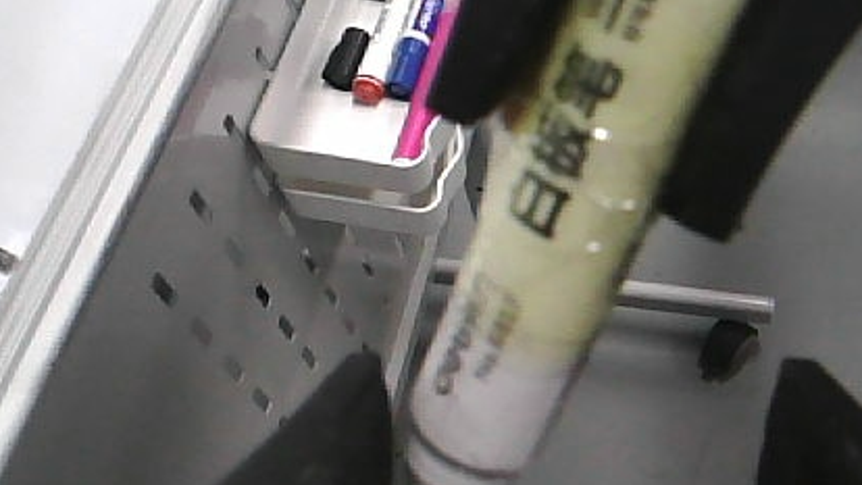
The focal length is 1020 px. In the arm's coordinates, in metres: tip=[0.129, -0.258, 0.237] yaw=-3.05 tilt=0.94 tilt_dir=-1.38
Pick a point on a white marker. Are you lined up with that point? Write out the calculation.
White marker: at (561, 202)
Spot straight below the gripper: (576, 429)
Error right in the image ~ 0.001 m
Error up in the image ~ 0.012 m
Image right, in the arm's axes = (cos(yaw), sin(yaw)) = (cos(-3.05), sin(-3.05)) = (-0.996, -0.091)
Image up, in the arm's axes = (-sin(yaw), cos(yaw)) = (0.091, -0.996)
Move = error right * image right + error up * image up = 0.001 * (-0.996, -0.091) + 0.012 * (0.091, -0.996) = (0.000, -0.012) m
Target = tip + move = (0.129, -0.258) + (0.000, -0.012) = (0.129, -0.270) m
Length of the move = sqrt(0.000**2 + (-0.012)**2) = 0.012 m
Lined up (within 0.02 m)? 0.012 < 0.02, so yes
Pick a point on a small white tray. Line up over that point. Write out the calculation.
Small white tray: at (340, 121)
Spot straight below the gripper: (576, 429)
Error right in the image ~ -0.149 m
Error up in the image ~ 0.249 m
Image right, in the arm's axes = (cos(yaw), sin(yaw)) = (cos(-3.05), sin(-3.05)) = (-0.996, -0.091)
Image up, in the arm's axes = (-sin(yaw), cos(yaw)) = (0.091, -0.996)
Move = error right * image right + error up * image up = -0.149 * (-0.996, -0.091) + 0.249 * (0.091, -0.996) = (0.171, -0.234) m
Target = tip + move = (0.129, -0.258) + (0.171, -0.234) = (0.300, -0.492) m
Length of the move = sqrt(0.171**2 + (-0.234)**2) = 0.290 m
Already lined up (within 0.02 m)? 0.290 >= 0.02, so no
